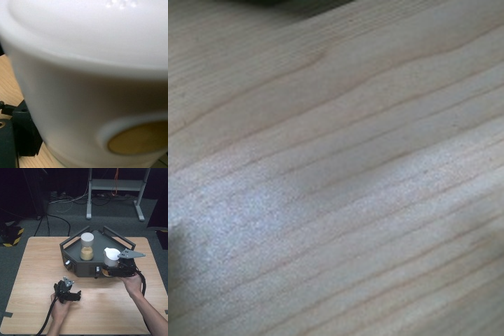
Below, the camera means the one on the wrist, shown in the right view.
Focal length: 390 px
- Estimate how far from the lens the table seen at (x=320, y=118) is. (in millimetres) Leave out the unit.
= 114
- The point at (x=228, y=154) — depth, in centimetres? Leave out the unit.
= 10.6
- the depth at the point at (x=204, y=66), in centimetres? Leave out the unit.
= 12.0
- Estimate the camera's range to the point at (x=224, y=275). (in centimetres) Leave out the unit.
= 9.1
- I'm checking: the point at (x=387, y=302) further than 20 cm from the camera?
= No
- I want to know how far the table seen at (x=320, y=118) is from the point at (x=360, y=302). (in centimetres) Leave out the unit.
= 5.2
